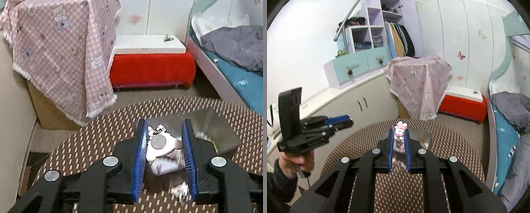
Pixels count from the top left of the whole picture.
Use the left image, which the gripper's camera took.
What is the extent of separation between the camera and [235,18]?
1545 millimetres

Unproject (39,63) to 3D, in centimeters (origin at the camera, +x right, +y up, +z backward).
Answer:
(-49.3, 20.8, -93.2)

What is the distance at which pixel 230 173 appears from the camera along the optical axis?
69mm

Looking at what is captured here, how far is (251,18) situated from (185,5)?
29.60 inches

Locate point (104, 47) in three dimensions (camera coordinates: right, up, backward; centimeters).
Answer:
(-17.8, 37.1, -120.7)

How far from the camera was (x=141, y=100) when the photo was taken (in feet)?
4.991

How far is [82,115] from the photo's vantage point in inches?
43.80

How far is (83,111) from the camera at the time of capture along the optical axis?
1.100 metres

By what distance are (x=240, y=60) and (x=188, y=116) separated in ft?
3.491

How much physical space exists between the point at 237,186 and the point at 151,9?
5.430ft

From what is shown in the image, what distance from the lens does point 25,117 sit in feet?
3.470

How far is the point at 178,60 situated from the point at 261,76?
638 millimetres

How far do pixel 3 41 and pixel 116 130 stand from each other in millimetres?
790

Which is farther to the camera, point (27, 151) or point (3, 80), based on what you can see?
point (27, 151)

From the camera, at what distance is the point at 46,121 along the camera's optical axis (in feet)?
4.012

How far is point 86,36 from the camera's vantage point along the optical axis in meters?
0.859

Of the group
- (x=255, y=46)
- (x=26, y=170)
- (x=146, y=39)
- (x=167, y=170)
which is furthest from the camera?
(x=146, y=39)

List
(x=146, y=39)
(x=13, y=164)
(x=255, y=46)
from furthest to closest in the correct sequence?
(x=146, y=39) > (x=255, y=46) > (x=13, y=164)

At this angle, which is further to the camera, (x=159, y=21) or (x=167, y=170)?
(x=159, y=21)

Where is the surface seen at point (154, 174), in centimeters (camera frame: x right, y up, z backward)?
(2.5, -8.5, -23.1)

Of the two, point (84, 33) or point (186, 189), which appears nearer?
point (186, 189)

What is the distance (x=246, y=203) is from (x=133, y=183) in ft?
0.142

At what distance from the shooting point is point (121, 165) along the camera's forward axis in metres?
0.083
